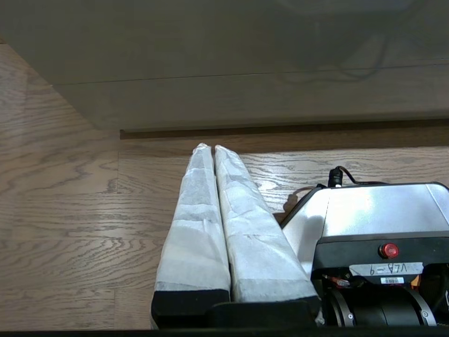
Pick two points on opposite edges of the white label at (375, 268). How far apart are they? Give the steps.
Real size ≈ 13.2 cm
Edges: (350, 270), (423, 267)
Size in the image = √((423 − 350)² + (270 − 267)²) = 73 px
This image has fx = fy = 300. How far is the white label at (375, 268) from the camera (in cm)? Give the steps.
Depth = focal length × real size / size in the image = 300 × 13.2 / 73 = 54.2 cm
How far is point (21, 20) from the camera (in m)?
0.412
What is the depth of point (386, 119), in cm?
79.1
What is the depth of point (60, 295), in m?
0.811
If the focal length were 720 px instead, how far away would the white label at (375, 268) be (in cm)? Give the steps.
Depth = focal length × real size / size in the image = 720 × 13.2 / 73 = 130.2 cm
